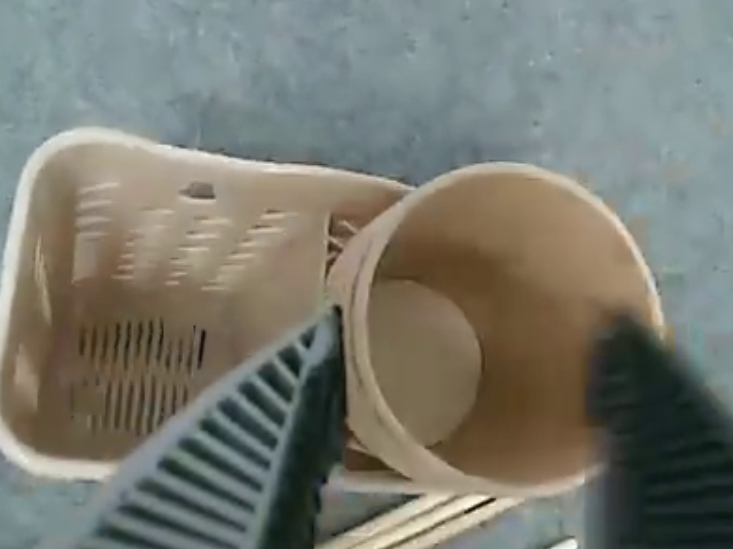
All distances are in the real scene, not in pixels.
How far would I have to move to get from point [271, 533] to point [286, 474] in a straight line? about 0.9 cm
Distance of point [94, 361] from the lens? about 30.7 cm
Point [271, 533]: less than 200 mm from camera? yep
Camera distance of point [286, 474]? about 10.0 cm
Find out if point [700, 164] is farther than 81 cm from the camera nope
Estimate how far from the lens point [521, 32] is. about 41.5 cm
